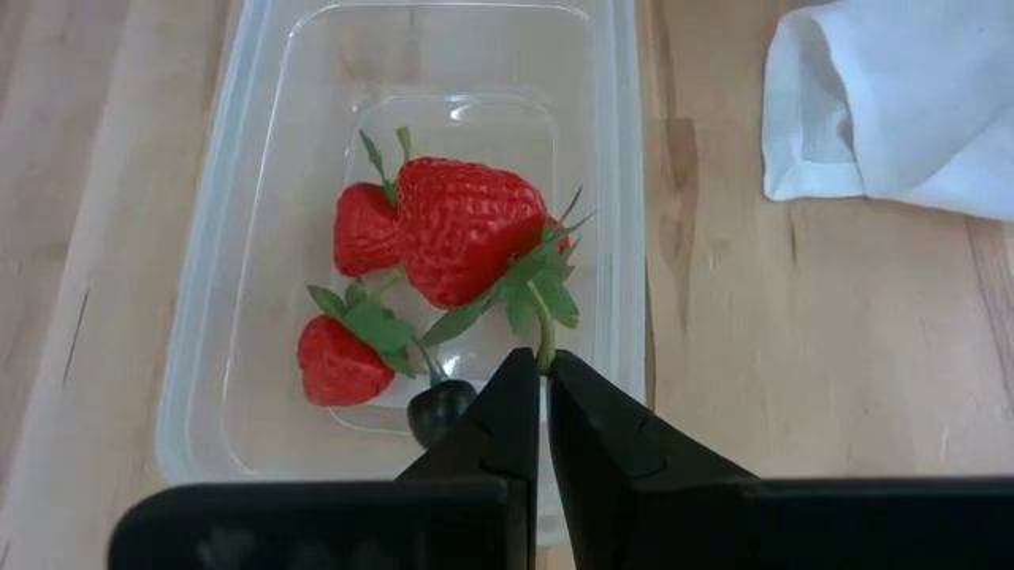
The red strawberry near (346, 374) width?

1.1 in.

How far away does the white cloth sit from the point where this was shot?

7.1 in.

